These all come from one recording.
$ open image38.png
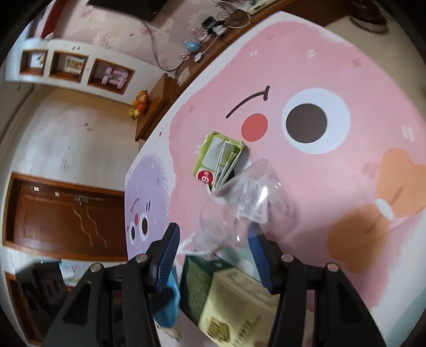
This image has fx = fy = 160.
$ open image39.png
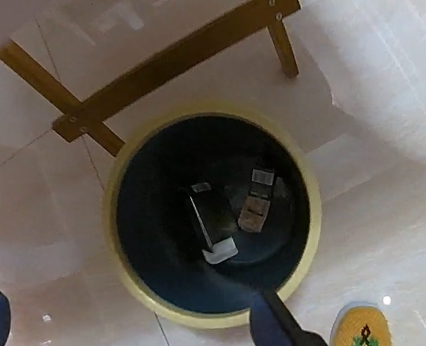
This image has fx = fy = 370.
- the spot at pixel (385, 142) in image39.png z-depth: 56 centimetres
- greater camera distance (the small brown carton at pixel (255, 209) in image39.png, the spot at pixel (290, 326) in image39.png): The small brown carton at pixel (255, 209) in image39.png
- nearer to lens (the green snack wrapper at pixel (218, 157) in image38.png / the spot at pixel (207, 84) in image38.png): The green snack wrapper at pixel (218, 157) in image38.png
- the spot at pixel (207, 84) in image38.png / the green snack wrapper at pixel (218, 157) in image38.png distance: 15 centimetres
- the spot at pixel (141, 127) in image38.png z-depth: 114 centimetres
